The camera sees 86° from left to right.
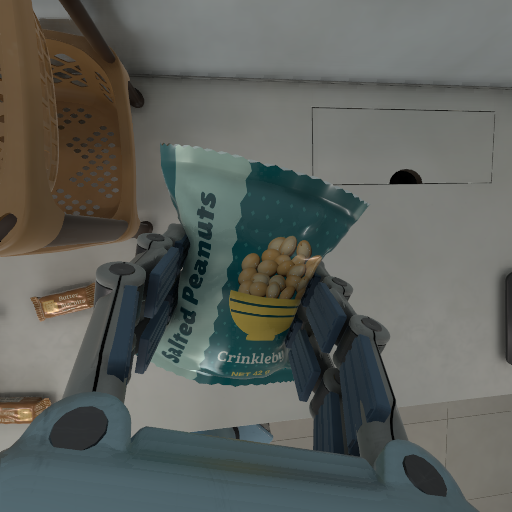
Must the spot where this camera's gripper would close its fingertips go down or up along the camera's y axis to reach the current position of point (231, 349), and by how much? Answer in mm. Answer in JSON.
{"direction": "down", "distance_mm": 29}

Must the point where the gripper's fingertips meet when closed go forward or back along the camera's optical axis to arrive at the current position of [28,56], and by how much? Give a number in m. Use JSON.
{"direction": "forward", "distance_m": 0.031}

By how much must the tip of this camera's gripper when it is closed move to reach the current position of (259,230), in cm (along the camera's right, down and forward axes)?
(1.1, -3.1, -2.8)

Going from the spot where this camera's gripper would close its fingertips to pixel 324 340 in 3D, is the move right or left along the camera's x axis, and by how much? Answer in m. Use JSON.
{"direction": "right", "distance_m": 0.037}

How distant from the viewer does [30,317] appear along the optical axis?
19.92 inches

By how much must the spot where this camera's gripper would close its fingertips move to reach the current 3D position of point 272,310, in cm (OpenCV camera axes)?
(1.7, 0.7, -1.4)

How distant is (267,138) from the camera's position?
1.736ft

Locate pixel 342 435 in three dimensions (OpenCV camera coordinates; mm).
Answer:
(28, 59, 89)

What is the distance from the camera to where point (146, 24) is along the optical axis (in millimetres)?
374

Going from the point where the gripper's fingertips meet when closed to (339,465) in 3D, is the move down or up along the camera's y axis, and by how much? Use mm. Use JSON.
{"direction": "down", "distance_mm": 21}

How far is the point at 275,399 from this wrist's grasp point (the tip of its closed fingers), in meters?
0.524

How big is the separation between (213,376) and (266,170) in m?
0.126

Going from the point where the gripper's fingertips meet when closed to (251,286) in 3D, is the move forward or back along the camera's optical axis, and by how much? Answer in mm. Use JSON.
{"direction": "back", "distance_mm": 21}

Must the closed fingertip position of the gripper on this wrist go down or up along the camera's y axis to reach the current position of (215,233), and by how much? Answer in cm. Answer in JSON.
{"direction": "up", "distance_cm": 3.0}

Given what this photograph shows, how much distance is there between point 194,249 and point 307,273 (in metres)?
0.055

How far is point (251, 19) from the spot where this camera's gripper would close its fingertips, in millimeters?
409

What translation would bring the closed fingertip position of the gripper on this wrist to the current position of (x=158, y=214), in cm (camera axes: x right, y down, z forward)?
(-17.7, -9.9, 37.0)

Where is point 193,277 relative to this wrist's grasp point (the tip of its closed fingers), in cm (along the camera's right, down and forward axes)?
(-2.0, -0.9, -1.9)

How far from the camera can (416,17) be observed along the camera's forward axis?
1.235 feet

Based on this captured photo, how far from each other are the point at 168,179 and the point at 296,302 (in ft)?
0.286
